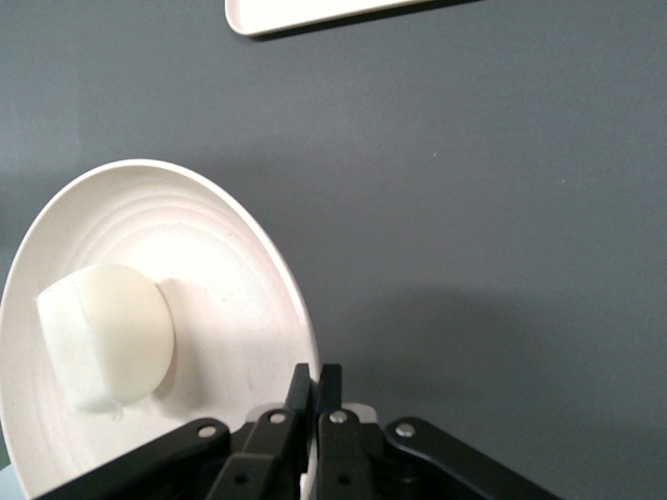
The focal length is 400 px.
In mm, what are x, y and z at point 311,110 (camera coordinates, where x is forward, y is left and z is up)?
(403, 25, 141)

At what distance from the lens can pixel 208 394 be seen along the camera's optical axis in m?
0.203

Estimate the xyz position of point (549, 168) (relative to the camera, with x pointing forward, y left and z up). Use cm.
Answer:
(32.6, -17.4, 6.8)

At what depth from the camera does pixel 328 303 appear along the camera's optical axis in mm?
404

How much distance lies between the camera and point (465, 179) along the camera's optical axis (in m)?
0.351

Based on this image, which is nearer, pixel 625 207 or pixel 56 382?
pixel 56 382

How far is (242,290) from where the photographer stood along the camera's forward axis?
0.188 metres

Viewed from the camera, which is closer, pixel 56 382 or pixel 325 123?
pixel 56 382

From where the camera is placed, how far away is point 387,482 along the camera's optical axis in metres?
0.108

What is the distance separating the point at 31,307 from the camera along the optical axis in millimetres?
215

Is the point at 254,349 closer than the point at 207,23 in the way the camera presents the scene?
Yes

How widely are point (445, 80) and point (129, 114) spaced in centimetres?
38.1

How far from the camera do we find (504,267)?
34.2 centimetres

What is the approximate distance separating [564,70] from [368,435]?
33.2cm

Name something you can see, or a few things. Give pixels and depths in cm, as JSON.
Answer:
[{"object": "bun", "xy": [105, 333], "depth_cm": 17.1}, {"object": "plate", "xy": [240, 281], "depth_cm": 18.8}]

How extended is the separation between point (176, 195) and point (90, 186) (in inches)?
1.67

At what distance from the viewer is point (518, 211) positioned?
1.103ft

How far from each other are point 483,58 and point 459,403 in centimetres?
30.2
